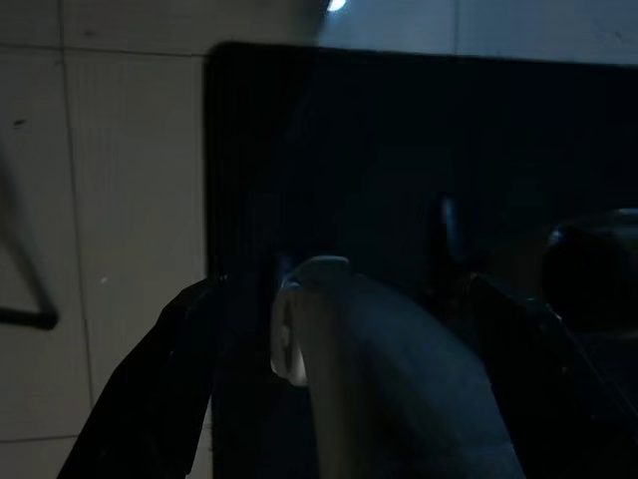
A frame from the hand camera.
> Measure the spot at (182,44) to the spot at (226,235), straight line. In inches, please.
11.1in
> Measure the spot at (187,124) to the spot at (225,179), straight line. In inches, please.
3.8in
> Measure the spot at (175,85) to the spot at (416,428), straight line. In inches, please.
23.1in
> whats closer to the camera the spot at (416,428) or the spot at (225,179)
The spot at (416,428)
